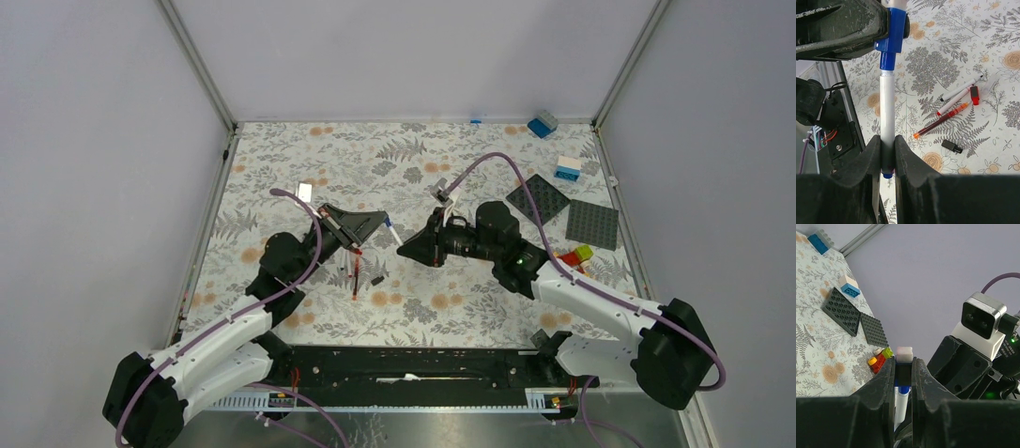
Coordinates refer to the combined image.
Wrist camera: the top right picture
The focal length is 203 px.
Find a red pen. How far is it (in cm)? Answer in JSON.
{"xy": [941, 120], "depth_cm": 37.1}
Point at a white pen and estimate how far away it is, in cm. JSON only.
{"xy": [887, 106], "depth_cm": 12.1}
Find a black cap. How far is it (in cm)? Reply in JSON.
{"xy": [952, 146], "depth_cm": 33.5}
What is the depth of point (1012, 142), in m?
0.304
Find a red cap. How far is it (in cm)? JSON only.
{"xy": [975, 95], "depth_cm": 35.3}
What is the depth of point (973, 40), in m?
0.420
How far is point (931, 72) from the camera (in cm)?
43.9
